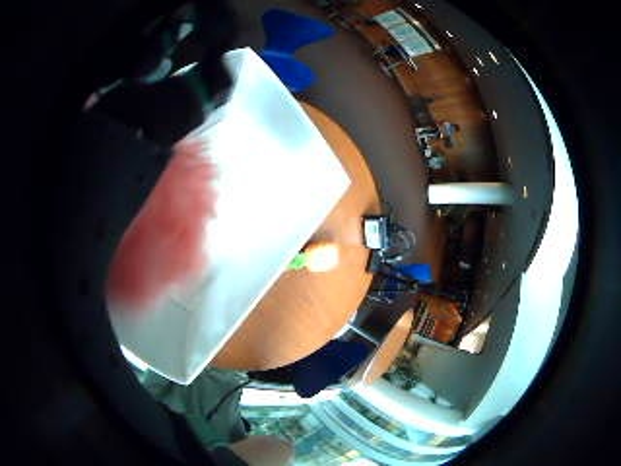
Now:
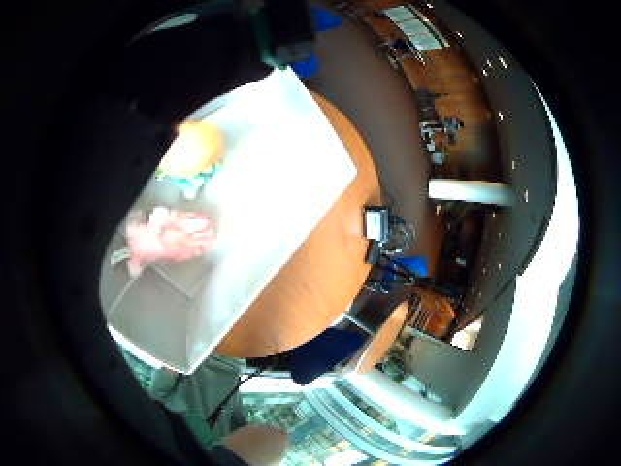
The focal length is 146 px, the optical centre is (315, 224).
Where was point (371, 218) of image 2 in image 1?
[370, 227]
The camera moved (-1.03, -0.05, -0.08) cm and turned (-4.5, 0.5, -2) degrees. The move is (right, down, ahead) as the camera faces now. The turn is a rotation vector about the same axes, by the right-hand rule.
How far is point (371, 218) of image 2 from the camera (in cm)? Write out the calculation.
Match in image 1: (370, 227)
Lens distortion: small
Corrected for the turn = (370, 227) rotated by (4.5, -0.5, 2) degrees = (369, 217)
Shift in x = 369 − 371 = -2 px, too small to triangulate
Depth ≈ 49.2 cm
